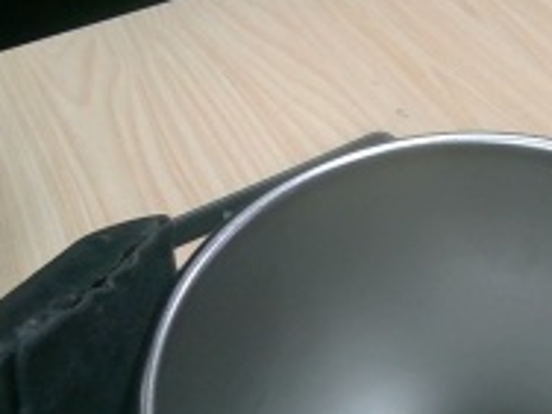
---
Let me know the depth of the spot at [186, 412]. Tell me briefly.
The depth is 84 mm.
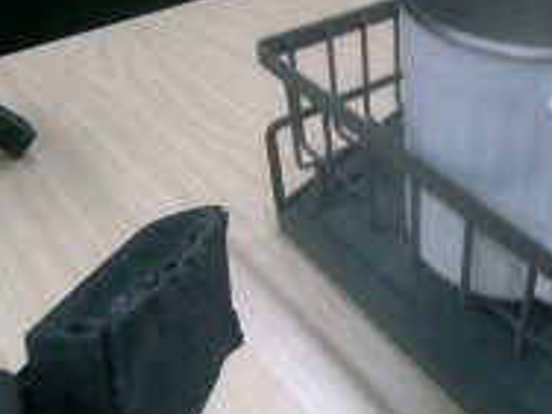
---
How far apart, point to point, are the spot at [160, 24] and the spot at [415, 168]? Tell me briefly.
The distance is about 392 mm.
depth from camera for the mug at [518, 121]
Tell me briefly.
Maybe 167 mm.
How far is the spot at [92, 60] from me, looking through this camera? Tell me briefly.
Estimated at 506 mm.
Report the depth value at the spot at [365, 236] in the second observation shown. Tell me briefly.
Depth: 299 mm.
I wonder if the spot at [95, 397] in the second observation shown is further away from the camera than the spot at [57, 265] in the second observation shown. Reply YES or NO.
NO
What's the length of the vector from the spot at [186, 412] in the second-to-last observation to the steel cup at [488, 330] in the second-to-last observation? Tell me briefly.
It comes to 52 mm.
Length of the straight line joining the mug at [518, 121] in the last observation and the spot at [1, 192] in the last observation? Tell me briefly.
309 mm
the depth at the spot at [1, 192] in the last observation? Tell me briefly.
That's 389 mm.
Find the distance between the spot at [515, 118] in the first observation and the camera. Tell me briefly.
Looks like 340 mm.
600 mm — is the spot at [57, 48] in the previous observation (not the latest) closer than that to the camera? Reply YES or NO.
YES
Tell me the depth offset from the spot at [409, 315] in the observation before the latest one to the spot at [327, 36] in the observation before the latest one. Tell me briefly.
by 308 mm
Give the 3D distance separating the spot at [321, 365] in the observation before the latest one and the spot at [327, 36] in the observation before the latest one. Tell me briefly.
About 343 mm.
